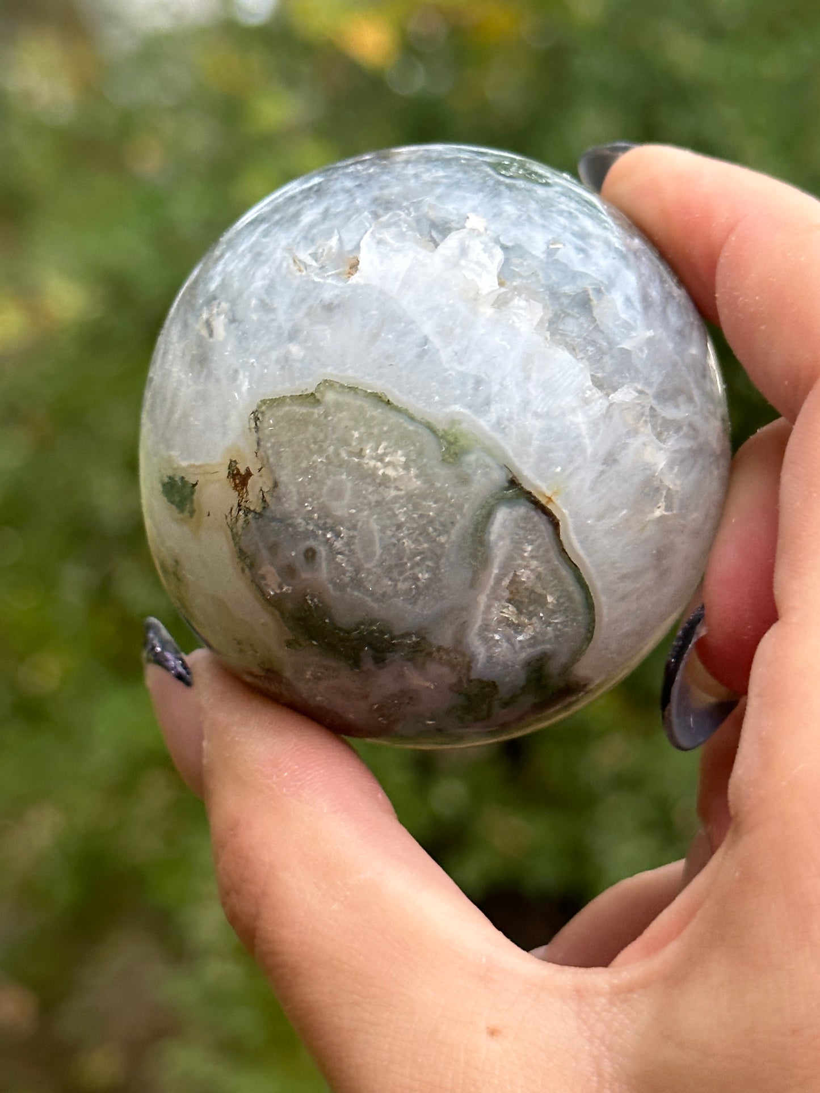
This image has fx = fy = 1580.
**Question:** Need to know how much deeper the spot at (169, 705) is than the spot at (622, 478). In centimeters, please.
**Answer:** 2.4 centimetres

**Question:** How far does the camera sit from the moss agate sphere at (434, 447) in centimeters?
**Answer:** 15.4 centimetres

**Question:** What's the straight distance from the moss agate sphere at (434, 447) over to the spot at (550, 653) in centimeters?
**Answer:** 2.6 centimetres

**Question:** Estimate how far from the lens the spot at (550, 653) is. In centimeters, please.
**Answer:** 16.4 centimetres

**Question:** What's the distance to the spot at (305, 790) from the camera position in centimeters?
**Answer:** 16.2 centimetres

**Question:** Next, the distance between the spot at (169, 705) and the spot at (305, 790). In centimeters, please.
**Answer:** 2.8 centimetres

